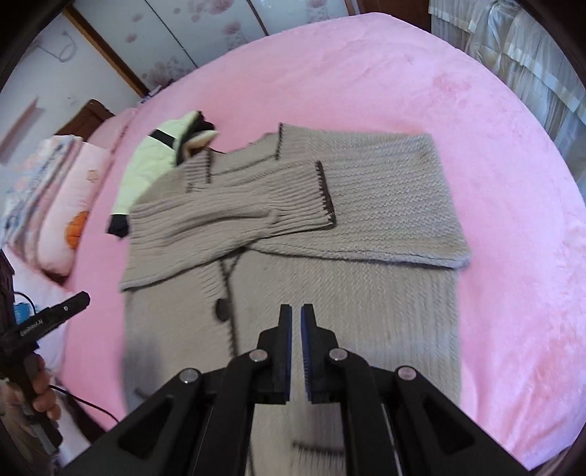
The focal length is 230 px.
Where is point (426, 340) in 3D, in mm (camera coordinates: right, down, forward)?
(121, 80, 166)

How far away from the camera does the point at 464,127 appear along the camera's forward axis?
0.224 meters

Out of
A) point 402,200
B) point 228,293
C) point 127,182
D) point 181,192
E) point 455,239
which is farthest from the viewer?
point 127,182

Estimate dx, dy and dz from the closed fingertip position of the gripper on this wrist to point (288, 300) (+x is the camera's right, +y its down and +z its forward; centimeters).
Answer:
(-0.7, 1.3, 9.7)

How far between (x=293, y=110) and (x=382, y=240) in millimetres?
302

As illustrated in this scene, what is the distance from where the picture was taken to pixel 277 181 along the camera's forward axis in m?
0.287

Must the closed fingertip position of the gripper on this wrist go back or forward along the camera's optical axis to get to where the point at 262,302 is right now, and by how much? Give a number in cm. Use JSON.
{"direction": "forward", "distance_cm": 10.5}

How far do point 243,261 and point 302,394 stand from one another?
16.2 centimetres

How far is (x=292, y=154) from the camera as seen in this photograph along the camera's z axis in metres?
0.296

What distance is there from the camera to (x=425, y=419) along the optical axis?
1.72 inches

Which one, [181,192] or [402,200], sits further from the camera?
[181,192]

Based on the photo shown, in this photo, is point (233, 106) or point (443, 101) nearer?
point (443, 101)

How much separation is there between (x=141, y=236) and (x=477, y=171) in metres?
0.544

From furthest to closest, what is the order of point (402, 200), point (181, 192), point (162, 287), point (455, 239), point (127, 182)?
point (127, 182) > point (181, 192) > point (162, 287) > point (402, 200) > point (455, 239)

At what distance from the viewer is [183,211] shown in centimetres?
32.5

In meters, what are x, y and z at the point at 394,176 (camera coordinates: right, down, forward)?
(0.116, -0.088, 0.231)

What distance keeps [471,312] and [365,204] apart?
0.162m

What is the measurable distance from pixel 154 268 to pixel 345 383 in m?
0.345

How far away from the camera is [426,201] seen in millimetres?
205

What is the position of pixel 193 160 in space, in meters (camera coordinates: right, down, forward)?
(-0.173, -0.158, 0.338)

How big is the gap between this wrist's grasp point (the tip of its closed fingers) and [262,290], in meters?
0.116

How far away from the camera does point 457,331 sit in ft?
0.518

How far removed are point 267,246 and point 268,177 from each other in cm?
10.5

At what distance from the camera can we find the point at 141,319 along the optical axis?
0.949 feet

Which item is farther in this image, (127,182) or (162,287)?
(127,182)

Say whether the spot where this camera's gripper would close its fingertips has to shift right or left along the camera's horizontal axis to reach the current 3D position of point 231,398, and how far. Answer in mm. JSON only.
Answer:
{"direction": "left", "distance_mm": 20}

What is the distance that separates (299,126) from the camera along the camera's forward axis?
30.5cm
